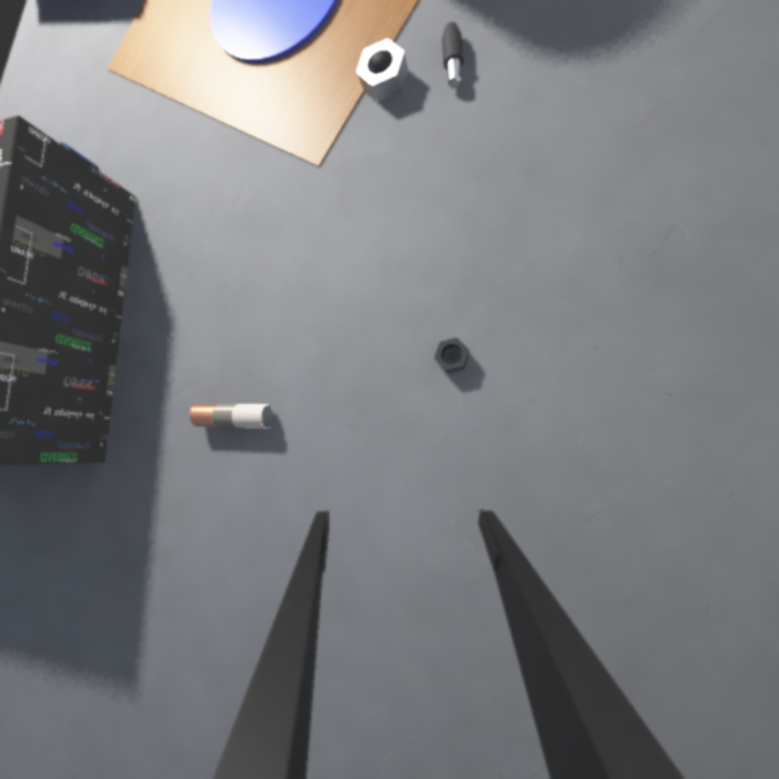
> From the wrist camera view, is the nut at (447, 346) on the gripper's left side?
Nope.
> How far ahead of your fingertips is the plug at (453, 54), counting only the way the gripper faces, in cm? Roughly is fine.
I'd say 22 centimetres.
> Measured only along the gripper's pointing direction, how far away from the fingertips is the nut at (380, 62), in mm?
238 millimetres ahead.
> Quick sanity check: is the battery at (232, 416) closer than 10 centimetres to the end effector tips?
Nope.
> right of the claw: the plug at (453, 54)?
Yep.
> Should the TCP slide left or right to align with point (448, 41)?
Right for point (448, 41).
